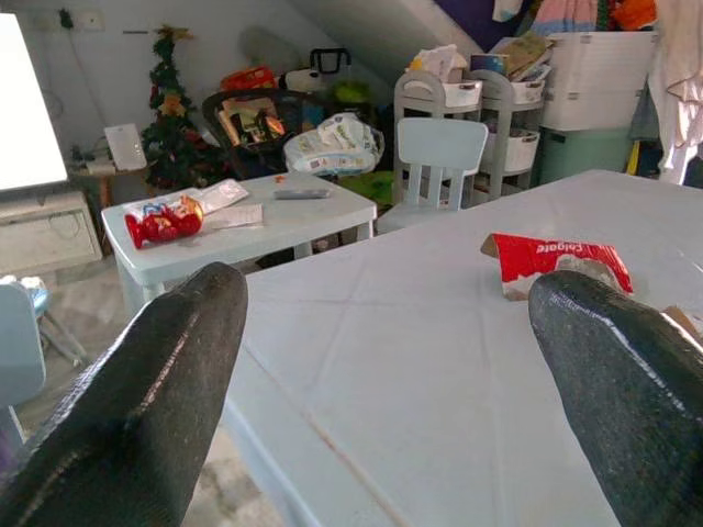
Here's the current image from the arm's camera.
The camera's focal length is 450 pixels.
Figure out whether the spot at (343, 348) or the spot at (659, 338) is nearer the camera. Use a full sentence.

Of the spot at (659, 338) and the spot at (343, 348), the shallower in depth is the spot at (659, 338).

Figure out whether the spot at (357, 456) or the spot at (684, 373) is nearer the camera. Use a full sentence.

Of the spot at (684, 373) and the spot at (357, 456), the shallower in depth is the spot at (684, 373).

Figure out whether the spot at (398, 508) or the spot at (208, 313) is nearer the camera. Use a full sentence.

Of the spot at (208, 313) and the spot at (398, 508), the shallower in depth is the spot at (208, 313).

How long would a straight line from the spot at (343, 348) to the spot at (684, 373) be? I need it in centimetres. Use a full sentence.

The 3D distance between the spot at (343, 348) and the spot at (684, 373) comes to 28.1 cm.

How far does the spot at (576, 294) lie from the point of view of this shot? I need it in centimetres. Use a full sentence.

In camera coordinates, the spot at (576, 294) has a depth of 8.5 cm.

